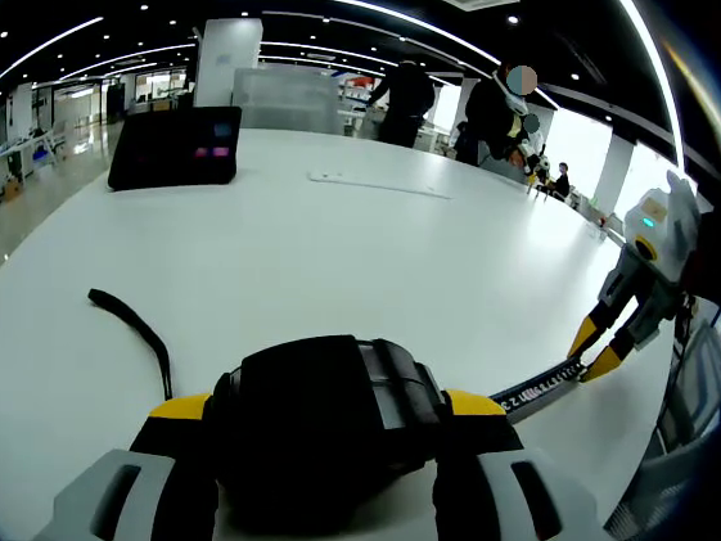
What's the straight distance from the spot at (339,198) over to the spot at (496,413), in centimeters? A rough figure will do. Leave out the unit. 38
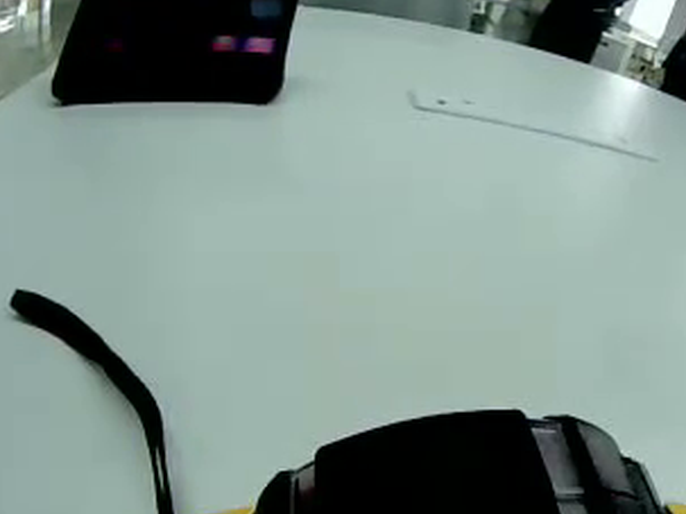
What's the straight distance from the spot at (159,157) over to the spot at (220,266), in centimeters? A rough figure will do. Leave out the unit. 14
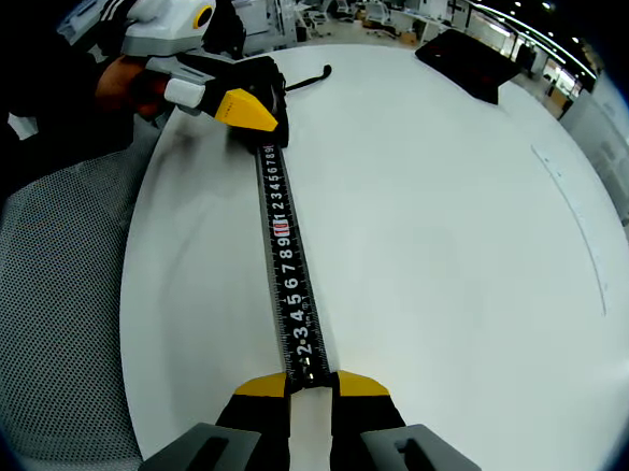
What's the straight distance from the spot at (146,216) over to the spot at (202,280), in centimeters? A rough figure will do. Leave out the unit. 11
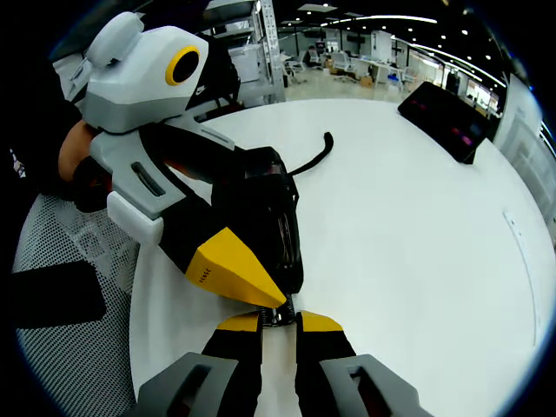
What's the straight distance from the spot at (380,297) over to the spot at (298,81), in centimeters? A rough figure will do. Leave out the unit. 391
